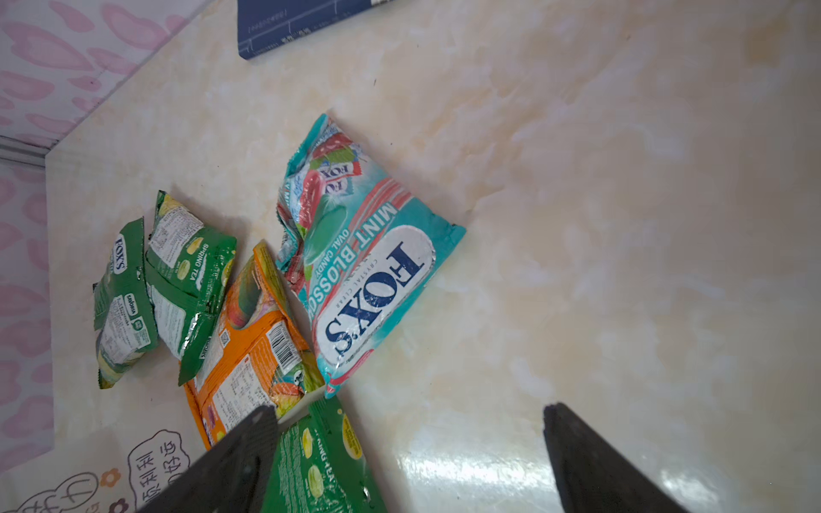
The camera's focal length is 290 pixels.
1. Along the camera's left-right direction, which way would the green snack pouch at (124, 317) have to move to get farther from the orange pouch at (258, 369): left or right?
Left
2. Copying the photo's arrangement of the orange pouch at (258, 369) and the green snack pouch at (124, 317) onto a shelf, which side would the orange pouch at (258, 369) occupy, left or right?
Right
